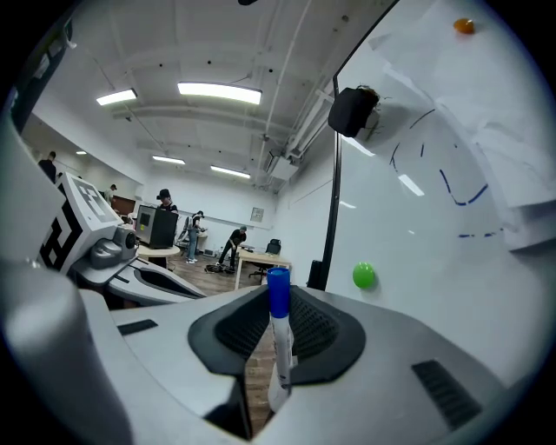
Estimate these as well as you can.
Input: How much depth separates pixel x=299, y=184 from pixel x=281, y=213?
1: 196 centimetres
2: 99 centimetres
3: 139 centimetres
4: 70 centimetres
Output: 2
Input: Range to pixel x=377, y=297?
1: 23 centimetres
2: 11 centimetres
3: 51 centimetres
Output: 2
Input: How far is pixel x=286, y=148 from me, looking through this camera?
1: 56 centimetres
2: 255 centimetres
3: 119 centimetres
Output: 2
